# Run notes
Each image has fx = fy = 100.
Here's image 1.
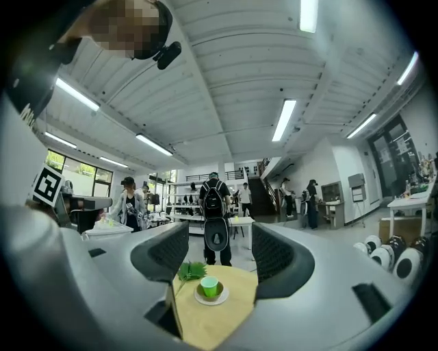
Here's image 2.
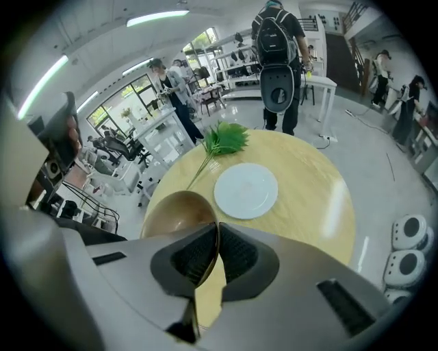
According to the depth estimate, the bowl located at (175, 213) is 0.14 meters from the camera.
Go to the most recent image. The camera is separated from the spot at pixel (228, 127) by 0.29 meters.
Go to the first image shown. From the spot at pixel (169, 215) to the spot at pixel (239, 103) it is 4.02 meters.
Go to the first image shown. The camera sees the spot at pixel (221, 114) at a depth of 2.01 meters.
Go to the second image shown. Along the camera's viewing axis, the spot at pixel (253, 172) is 0.25 meters out.
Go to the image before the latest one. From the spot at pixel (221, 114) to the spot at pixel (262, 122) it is 1.02 meters.
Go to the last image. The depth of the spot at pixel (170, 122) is 1.37 meters.
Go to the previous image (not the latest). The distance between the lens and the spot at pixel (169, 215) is 3.44 meters.
